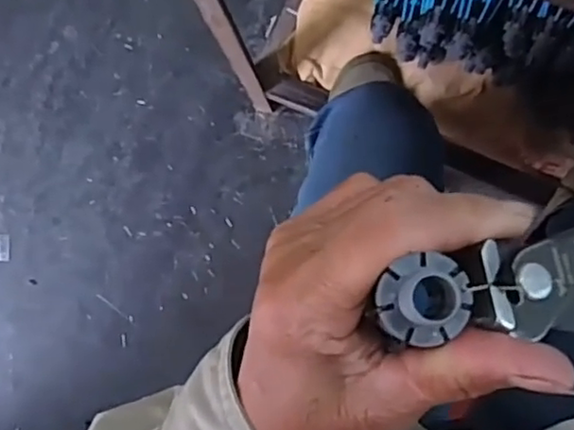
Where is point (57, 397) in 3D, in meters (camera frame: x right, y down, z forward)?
(-0.381, 0.303, 1.050)

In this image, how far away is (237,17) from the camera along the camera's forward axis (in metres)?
1.034

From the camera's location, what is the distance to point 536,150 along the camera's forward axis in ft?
2.821

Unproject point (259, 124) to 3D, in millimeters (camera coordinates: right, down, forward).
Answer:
(-45, -149, 1040)

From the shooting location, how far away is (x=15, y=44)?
107.4cm

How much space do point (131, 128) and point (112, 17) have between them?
0.193 metres

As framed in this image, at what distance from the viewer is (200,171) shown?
1046 mm

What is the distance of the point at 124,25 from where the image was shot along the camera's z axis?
3.484ft

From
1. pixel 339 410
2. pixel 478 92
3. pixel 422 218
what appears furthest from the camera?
pixel 478 92

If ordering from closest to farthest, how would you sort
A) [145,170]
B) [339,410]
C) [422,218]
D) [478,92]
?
[422,218], [339,410], [478,92], [145,170]

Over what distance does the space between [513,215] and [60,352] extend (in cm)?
100.6

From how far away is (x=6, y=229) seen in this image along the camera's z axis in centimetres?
105.7

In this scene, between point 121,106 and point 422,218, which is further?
point 121,106

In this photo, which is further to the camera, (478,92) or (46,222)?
(46,222)

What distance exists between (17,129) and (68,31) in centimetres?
18.4

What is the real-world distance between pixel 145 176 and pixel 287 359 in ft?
2.965

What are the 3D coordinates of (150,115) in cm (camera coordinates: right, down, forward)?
(-22.4, -16.3, 104.3)

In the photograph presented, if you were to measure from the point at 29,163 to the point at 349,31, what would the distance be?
0.568m

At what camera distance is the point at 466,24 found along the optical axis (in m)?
0.671

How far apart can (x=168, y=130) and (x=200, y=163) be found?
0.074 m

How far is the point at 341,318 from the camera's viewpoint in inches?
6.87

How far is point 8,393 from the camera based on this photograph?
1.053m

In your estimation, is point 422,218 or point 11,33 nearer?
point 422,218
